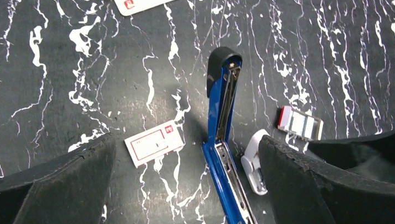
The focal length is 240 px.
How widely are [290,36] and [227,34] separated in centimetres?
12.1

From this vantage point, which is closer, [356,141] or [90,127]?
[356,141]

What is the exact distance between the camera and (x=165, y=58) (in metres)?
0.341

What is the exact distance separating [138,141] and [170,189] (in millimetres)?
81

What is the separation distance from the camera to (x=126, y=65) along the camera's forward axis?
1.059ft

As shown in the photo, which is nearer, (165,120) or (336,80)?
(165,120)

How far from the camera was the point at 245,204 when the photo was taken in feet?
1.058

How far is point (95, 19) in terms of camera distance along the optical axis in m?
0.317

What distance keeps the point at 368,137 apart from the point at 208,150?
0.184 m

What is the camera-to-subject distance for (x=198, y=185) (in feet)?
1.099

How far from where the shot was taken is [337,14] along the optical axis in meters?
0.457

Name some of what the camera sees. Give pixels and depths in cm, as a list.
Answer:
- stapler [221, 109]: 26.7 cm

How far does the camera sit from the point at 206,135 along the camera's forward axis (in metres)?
0.347

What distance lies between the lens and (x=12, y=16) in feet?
0.939

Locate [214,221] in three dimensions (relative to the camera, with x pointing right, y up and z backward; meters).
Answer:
(0.023, -0.154, -0.336)

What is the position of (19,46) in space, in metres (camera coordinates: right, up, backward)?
(-0.220, 0.080, -0.285)

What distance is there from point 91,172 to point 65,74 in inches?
9.21

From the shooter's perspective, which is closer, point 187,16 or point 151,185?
point 151,185
